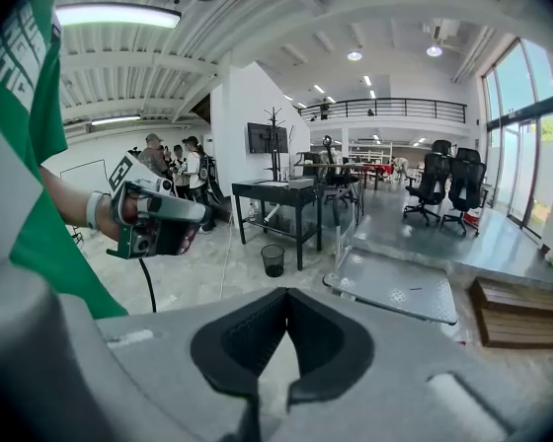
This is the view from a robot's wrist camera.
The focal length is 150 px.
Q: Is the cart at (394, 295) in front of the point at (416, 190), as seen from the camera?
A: Yes
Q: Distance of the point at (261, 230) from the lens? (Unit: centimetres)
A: 245.3 centimetres
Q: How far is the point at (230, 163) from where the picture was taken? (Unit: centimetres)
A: 211.9 centimetres
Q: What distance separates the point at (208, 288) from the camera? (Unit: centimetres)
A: 133.8 centimetres
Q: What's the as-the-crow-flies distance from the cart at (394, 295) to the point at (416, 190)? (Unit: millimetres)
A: 1691 millimetres
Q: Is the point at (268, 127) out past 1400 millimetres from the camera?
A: Yes
